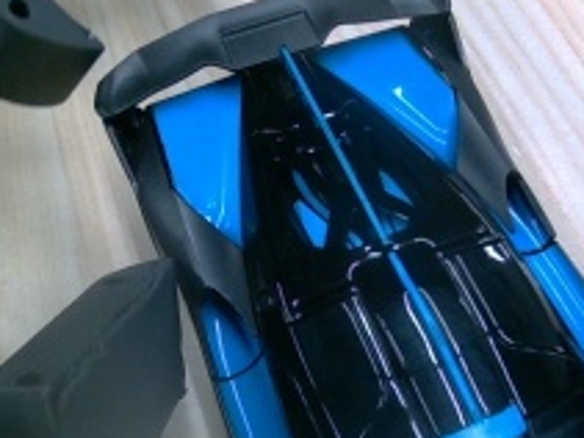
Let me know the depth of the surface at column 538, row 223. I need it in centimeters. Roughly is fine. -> Estimated at 10 centimeters.
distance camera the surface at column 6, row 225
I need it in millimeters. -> 139 millimeters.
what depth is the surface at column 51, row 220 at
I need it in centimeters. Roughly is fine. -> It's about 14 centimeters away.
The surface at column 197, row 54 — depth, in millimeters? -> Maybe 113 millimeters.
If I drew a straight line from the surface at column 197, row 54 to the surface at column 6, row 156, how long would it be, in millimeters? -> That's roughly 63 millimeters.
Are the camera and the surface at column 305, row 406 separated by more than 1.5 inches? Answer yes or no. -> yes
